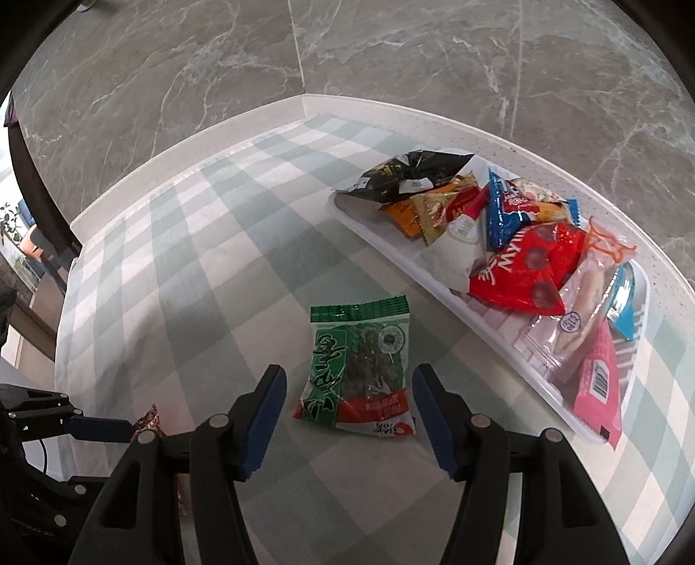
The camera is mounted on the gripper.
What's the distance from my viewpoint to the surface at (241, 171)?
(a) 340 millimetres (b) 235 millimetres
(a) 340 millimetres
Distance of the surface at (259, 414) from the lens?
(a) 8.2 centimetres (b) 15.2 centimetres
(a) 8.2 centimetres
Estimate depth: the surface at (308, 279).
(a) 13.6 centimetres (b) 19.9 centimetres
(b) 19.9 centimetres
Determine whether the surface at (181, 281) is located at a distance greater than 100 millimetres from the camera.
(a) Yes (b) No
(a) Yes
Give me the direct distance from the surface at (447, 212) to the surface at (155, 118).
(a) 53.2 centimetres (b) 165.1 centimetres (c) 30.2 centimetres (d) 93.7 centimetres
(a) 53.2 centimetres
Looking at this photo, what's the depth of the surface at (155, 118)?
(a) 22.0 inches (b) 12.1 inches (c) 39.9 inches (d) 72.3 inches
(b) 12.1 inches
